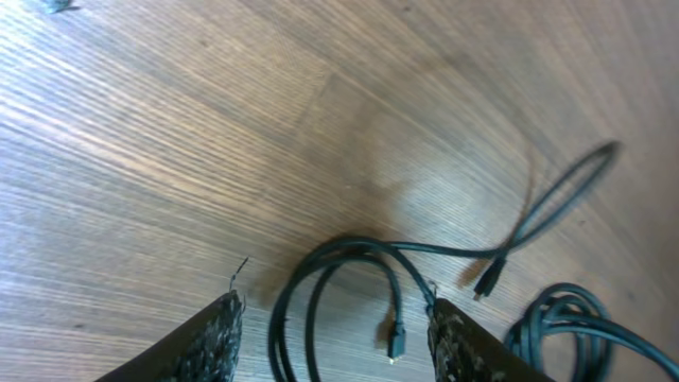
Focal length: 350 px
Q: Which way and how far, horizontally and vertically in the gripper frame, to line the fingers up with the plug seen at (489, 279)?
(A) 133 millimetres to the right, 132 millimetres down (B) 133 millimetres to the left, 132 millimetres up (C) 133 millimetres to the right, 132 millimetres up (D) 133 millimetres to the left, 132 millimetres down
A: A
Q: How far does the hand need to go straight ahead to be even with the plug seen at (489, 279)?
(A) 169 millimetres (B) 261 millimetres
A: A
